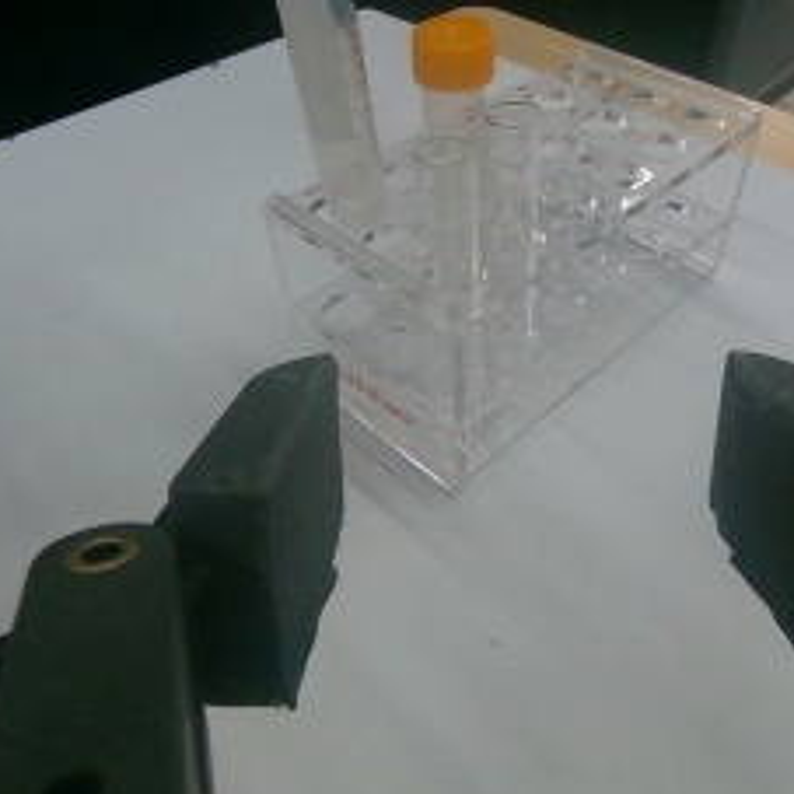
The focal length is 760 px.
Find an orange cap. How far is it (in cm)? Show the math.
Pixel: (452, 36)
Edges: (414, 52), (494, 52)
Apparent size = 494 - 414 = 80 px
Actual size ≈ 2.0 cm
Distance = focal length · actual size / apparent size = 760 · 2.0 / 80 = 19.0 cm
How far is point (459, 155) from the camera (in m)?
0.197
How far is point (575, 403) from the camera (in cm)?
26.8
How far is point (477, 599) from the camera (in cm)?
21.8
